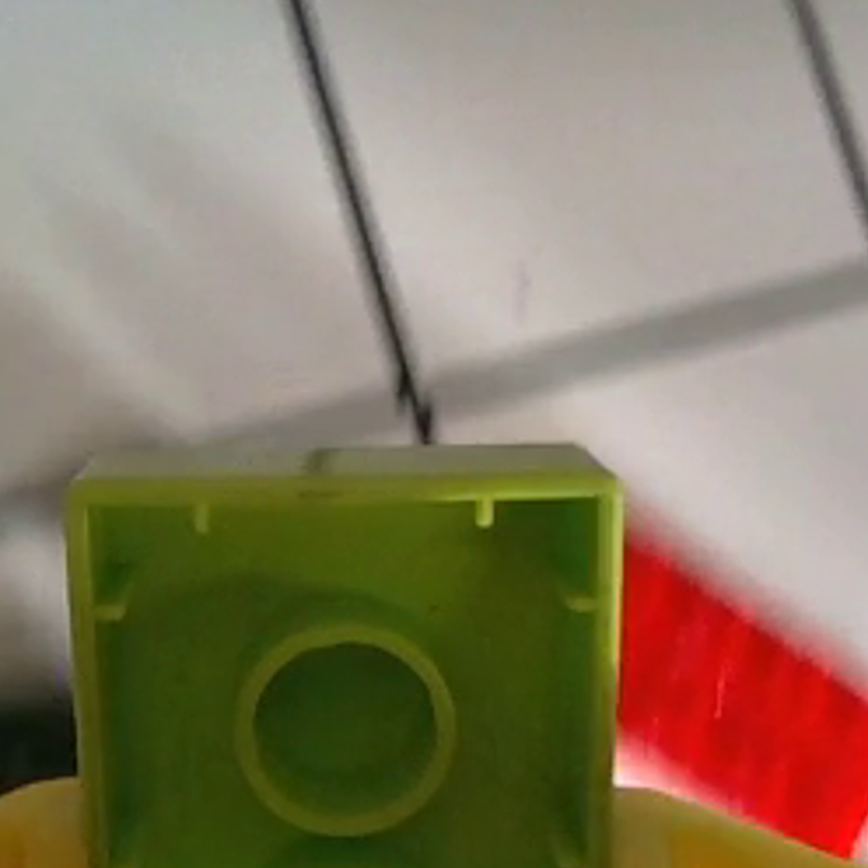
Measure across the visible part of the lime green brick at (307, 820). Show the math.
True size ~ 2.9 cm
Edges: (89, 820), (603, 820)
Apparent size = 603 - 89 = 514 px
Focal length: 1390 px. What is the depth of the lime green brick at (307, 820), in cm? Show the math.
Depth = focal length * true size / apparent size = 1390 * 2.9 / 514 = 7.8 cm
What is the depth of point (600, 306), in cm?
24.3
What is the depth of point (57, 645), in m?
0.21
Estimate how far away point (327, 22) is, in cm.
24.0
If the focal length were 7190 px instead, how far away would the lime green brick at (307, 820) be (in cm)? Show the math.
Depth = focal length * true size / apparent size = 7190 * 2.9 / 514 = 40.6 cm
